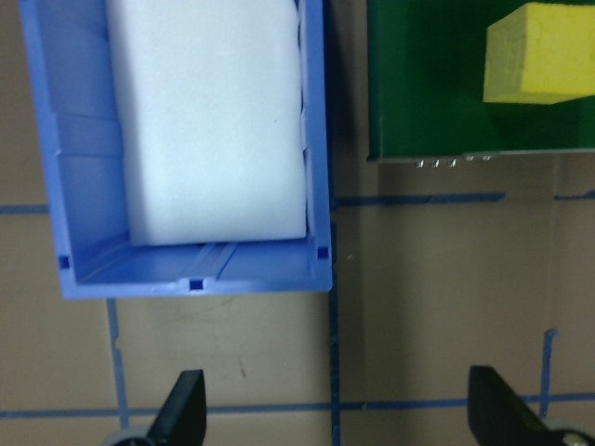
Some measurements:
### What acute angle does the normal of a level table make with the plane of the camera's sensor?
80 deg

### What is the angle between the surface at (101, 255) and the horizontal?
90 deg

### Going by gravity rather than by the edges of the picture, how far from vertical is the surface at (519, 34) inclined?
2 deg

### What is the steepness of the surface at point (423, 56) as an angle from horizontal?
1 deg

